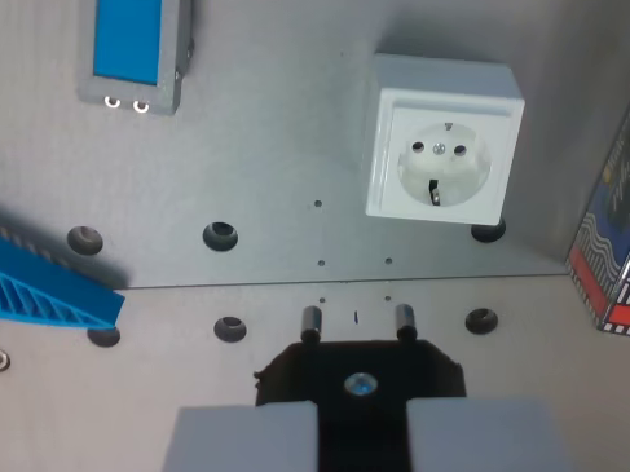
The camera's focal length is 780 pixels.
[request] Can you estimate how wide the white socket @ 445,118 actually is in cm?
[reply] Around 6.2 cm.
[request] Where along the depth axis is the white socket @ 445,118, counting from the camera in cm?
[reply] Around 32.5 cm.
